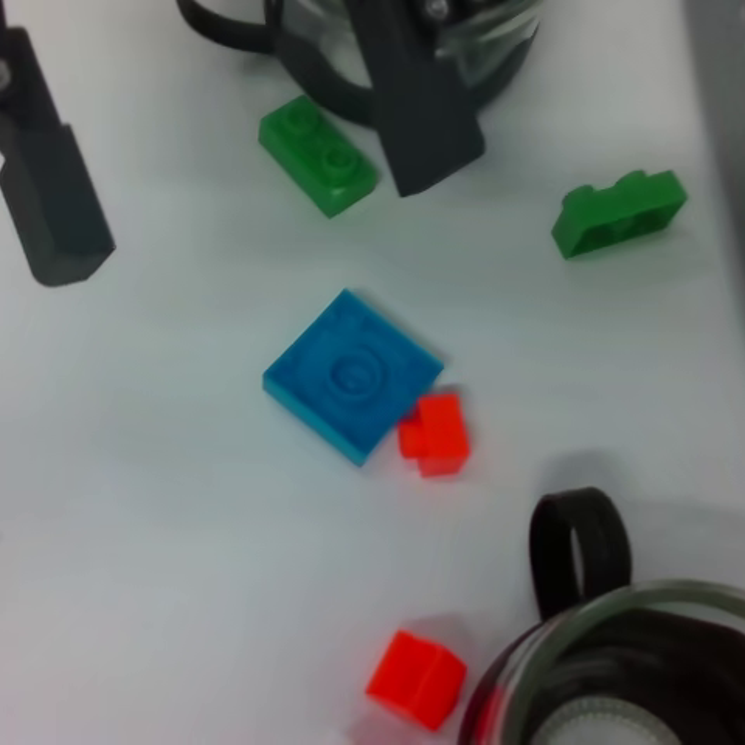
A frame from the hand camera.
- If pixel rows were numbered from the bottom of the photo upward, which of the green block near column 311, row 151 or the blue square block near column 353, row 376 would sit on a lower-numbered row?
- the blue square block
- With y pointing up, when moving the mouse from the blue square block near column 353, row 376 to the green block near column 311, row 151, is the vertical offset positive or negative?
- positive
